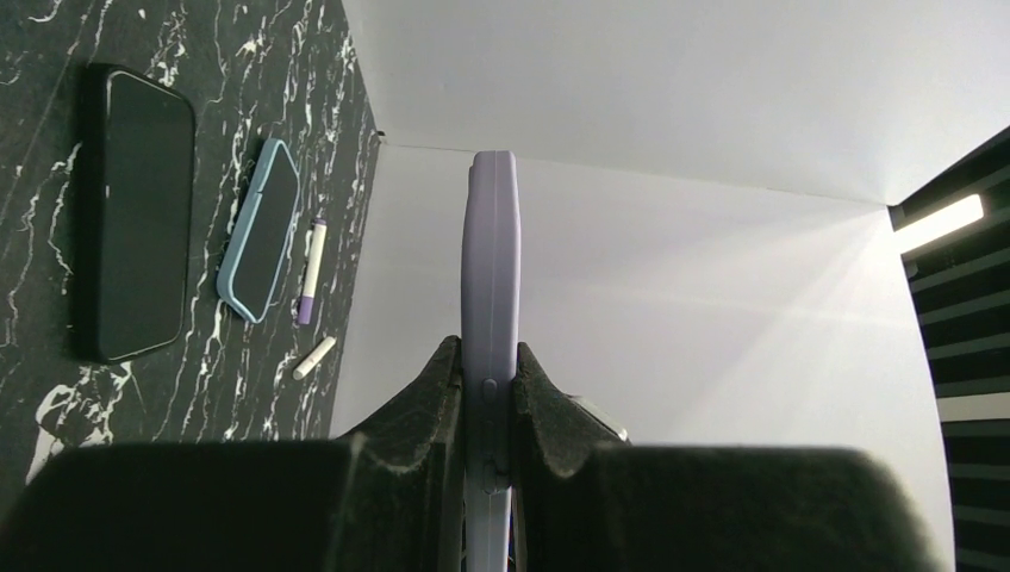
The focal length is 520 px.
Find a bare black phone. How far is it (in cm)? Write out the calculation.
Pixel: (131, 215)
Edge pixels: (121, 361), (140, 76)
Size in pixels = sqrt((140 - 121)^2 + (361 - 76)^2) = 286 px
Actual size: about 14.9 cm
Depth = focal length * actual size / size in pixels = 520 * 14.9 / 286 = 27.1 cm
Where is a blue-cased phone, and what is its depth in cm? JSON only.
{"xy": [262, 232], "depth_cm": 43.0}
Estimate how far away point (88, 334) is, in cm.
25.1
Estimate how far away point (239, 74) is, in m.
0.39
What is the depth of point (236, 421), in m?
0.44
